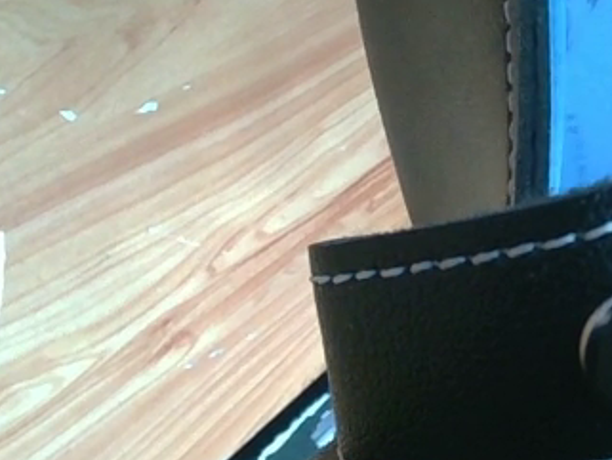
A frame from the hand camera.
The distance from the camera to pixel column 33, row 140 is 25.8 centimetres.
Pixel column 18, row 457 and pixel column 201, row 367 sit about 6.7 centimetres from each other.
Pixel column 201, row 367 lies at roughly 31.6 centimetres from the camera.
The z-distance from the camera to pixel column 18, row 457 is 27.4 centimetres.
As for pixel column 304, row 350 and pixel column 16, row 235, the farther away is pixel column 304, row 350.
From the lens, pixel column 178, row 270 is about 30.1 centimetres away.
